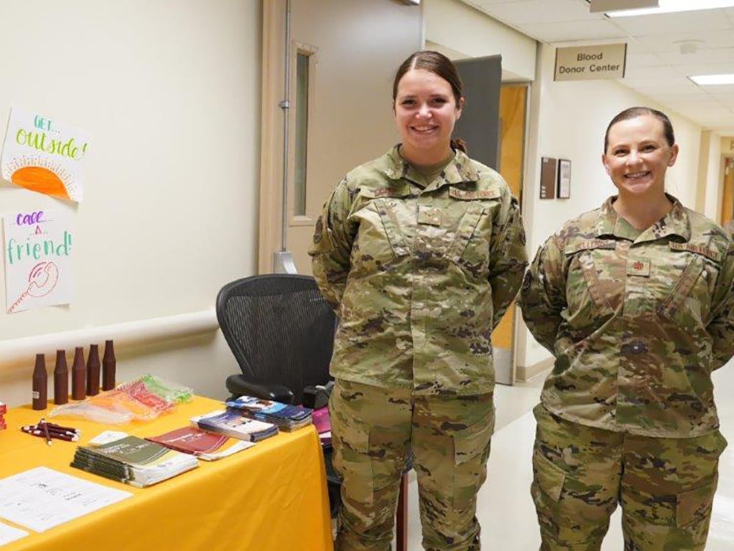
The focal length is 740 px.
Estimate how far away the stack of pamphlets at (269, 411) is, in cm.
213.3
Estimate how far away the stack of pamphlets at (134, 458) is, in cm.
171.2
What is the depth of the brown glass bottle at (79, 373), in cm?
229.1
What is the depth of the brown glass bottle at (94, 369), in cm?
234.2
